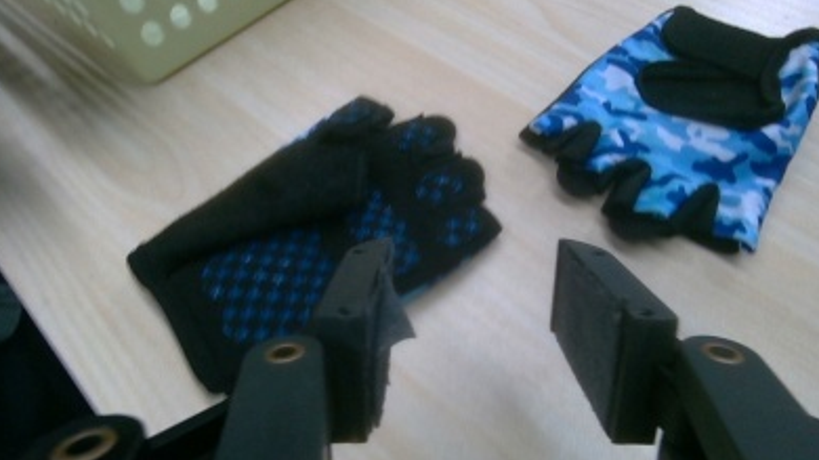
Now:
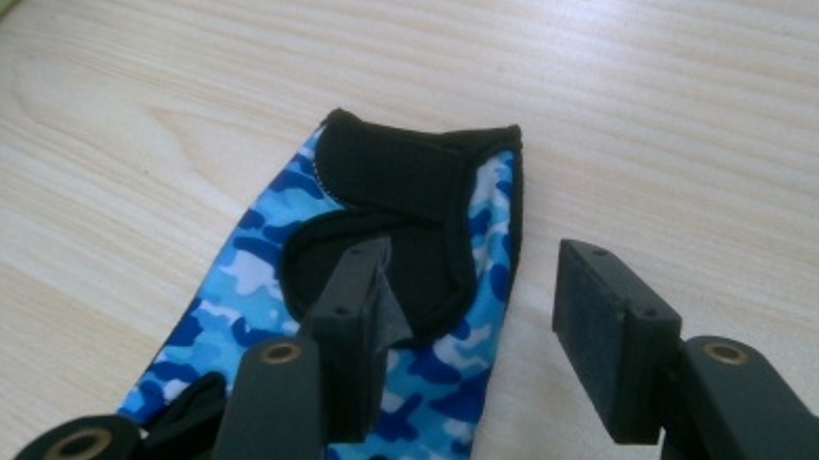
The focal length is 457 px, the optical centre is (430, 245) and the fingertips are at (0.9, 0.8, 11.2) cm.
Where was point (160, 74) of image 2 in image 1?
out of view
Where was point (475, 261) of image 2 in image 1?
[783, 100]
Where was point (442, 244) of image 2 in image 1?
[756, 89]
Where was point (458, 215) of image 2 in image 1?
[773, 74]
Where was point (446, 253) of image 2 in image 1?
[763, 91]
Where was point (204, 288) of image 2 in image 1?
[582, 80]
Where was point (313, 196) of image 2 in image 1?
[659, 49]
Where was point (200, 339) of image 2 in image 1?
[582, 104]
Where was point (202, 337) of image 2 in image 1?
[583, 103]
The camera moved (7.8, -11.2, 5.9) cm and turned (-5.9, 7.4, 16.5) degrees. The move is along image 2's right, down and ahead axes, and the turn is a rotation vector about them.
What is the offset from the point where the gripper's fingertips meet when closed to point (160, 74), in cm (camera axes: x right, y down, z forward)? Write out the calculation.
In image 1: out of view, so can't triangulate
Estimated depth ≈ 17.4 cm
Right of the camera = (x - centre x) × depth / focal length = (160 - 430) × 17.4 / 457 = -10.3 cm
Down from the camera = (y - centre y) × depth / focal length = (74 - 245) × 17.4 / 457 = -6.5 cm
Offset = (right, down, depth) - fingertips = (-10.3, -6.5, 17.4) - (0.9, 0.8, 11.2) = (-11.2, -7.3, 6.2) cm
Would closing now pinch that exact spot? no
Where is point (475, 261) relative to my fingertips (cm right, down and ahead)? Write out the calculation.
In image 1: (783, 100)
Lens distortion: small
With the camera's turn undone = (783, 100) rotated by (5.9, -7.4, -16.5) degrees = (653, -24)
Disparity in y = -24 - 261 = -285 px
Pixels from centre = -24 - 245 = -269 px
Depth = (focal length × move down - pixels from centre × move ahead) / disparity = (457 × (-11.2) - (-269) × 5.9) / (-285) = (-5118.4 - (-1587.1)) / (-285) = -3531.3 / (-285) = 12.4 cm
Right of the camera = (x - centre x) × depth / focal length = (475 - 430) × 12.4 / 457 = 1.2 cm
Down from the camera = (y - centre y) × depth / focal length = (261 - 245) × 12.4 / 457 = 0.4 cm
Offset = (right, down, depth) - fingertips = (1.2, 0.4, 12.4) - (0.9, 0.8, 11.2) = (0.3, -0.4, 1.2) cm
Would closing now pinch that exact spot? maybe
